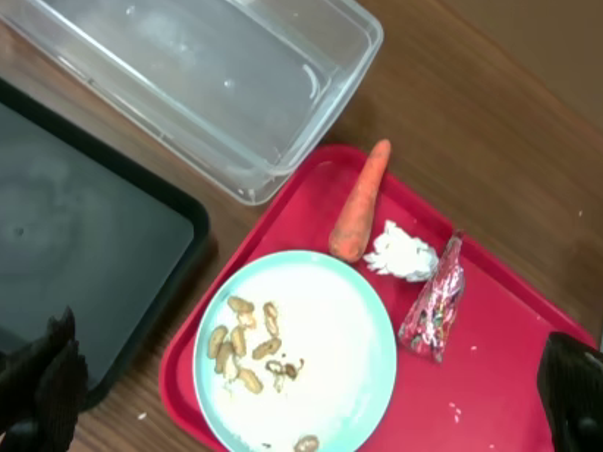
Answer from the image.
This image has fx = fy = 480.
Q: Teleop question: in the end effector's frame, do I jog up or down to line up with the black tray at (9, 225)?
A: Down
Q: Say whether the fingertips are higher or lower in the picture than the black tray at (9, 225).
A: Lower
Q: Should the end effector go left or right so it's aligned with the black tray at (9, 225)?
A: Left
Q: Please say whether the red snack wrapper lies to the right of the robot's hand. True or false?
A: True
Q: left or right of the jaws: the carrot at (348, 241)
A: Right
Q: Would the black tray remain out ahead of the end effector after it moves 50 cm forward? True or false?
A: False
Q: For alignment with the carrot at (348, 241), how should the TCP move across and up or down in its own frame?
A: 3.4 cm to the right / 17.0 cm down
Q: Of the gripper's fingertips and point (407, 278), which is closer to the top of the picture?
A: Point (407, 278)
